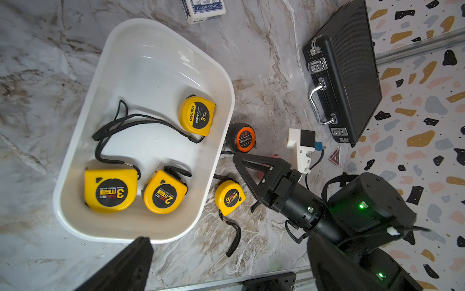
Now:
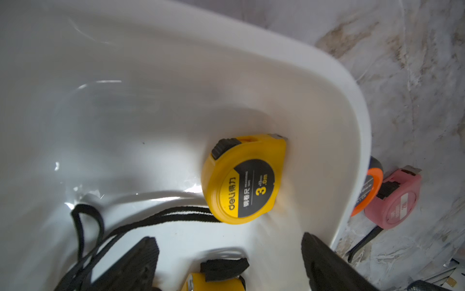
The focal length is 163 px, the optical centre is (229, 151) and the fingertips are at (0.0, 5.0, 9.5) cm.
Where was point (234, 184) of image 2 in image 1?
[193, 109]
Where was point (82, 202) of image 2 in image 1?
[122, 99]
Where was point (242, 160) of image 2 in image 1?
[198, 100]
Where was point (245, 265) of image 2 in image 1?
[189, 175]
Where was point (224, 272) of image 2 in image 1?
[177, 173]
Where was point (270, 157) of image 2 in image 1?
[209, 106]
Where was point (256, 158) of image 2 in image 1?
[203, 103]
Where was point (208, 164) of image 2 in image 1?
[184, 100]
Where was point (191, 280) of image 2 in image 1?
[157, 171]
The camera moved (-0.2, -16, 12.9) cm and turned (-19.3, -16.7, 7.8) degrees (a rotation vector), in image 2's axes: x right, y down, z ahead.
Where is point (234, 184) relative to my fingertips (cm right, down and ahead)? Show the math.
In image 1: (193, 109)
Lens distortion: small, but non-square pixels can throw off triangulation
Depth ≈ 9.6 cm
Right of the camera = (x − centre x) × depth / focal length = (234 − 229) × 9.6 / 163 = 0.3 cm
Down from the camera = (y − centre y) × depth / focal length = (184 − 151) × 9.6 / 163 = 1.9 cm
Offset = (right, down, depth) − fingertips = (0.3, 1.9, 9.6) − (0.0, 5.0, 9.5) = (0.3, -3.1, 0.1) cm
Between the fingers? no
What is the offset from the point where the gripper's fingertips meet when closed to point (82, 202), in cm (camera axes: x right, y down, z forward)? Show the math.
In image 1: (122, 99)
Lens distortion: small, but non-square pixels can throw off triangulation
Depth ≈ 10.5 cm
Right of the camera ≈ -9.5 cm
Down from the camera ≈ 3.0 cm
Offset = (right, down, depth) − fingertips = (-9.5, 3.0, 10.5) − (0.0, 5.0, 9.5) = (-9.5, -2.0, 1.0) cm
Between the fingers? no
